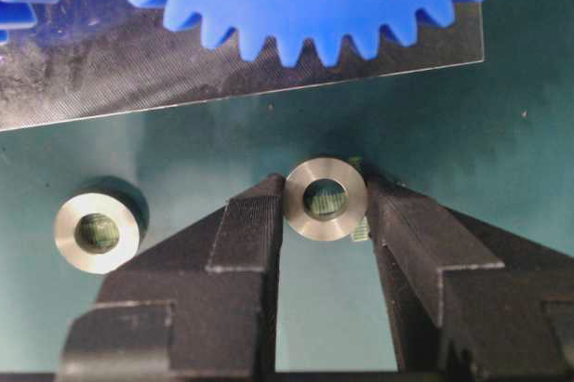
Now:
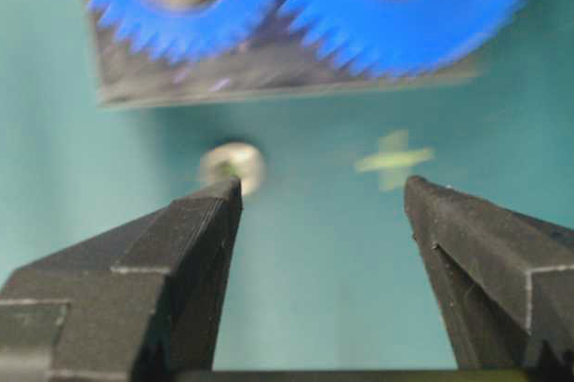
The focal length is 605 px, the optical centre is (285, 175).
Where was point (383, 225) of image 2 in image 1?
[340, 297]
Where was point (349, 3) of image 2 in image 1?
out of view
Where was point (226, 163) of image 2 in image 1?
[87, 219]
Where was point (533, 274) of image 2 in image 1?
on the gripper
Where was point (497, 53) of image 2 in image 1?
[502, 21]
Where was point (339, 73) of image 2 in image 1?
[233, 74]
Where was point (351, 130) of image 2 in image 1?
[277, 158]
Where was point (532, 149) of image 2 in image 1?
[566, 170]
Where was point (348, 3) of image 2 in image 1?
out of view
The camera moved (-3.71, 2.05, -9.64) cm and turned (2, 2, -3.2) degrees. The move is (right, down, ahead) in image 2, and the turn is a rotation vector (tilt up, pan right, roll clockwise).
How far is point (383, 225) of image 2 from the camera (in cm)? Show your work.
In image 1: (340, 297)
Lens distortion: small
Without the rotation = (340, 297) rotated by (-2, -2, 3.2) degrees = (312, 321)
Shift in y = 321 - 225 = 96 px
Pixels from centre = 321 - 175 = 146 px
Depth = (focal length · move down - pixels from centre · move ahead) / shift = (605 · 2.05 - 146 · (-9.64)) / 96 = (1240.25 - (-1407.44)) / 96 = 2647.69 / 96 = 27.6 cm
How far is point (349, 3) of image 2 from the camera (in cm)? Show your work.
In image 1: out of view, so can't triangulate
Depth ≈ 19.2 cm
